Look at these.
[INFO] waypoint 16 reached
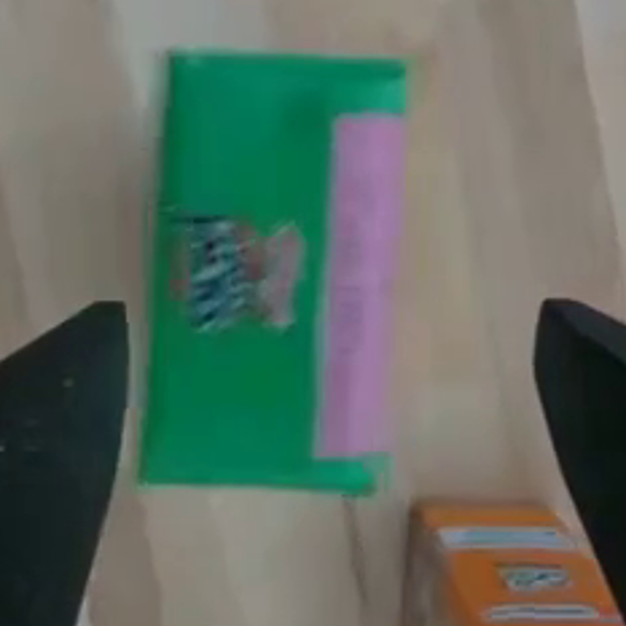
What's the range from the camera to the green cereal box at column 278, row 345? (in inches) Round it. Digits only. 6
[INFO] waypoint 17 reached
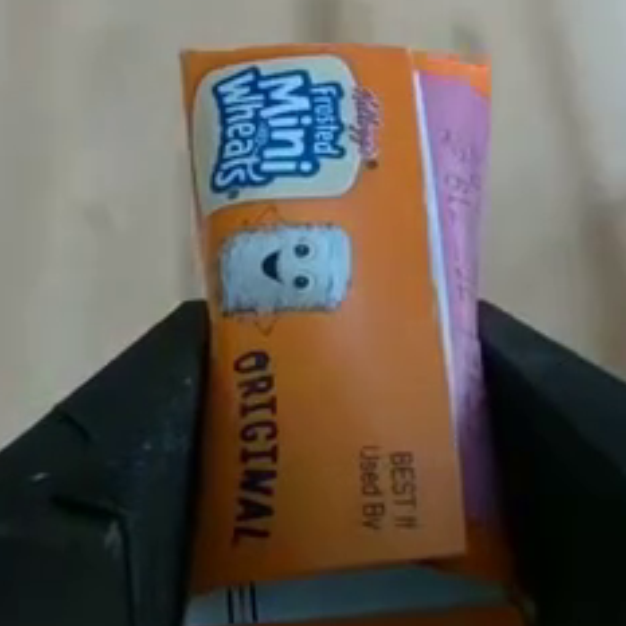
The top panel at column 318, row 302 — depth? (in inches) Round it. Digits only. 3
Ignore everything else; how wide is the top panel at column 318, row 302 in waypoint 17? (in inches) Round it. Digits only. 1
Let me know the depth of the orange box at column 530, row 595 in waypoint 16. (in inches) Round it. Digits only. 8
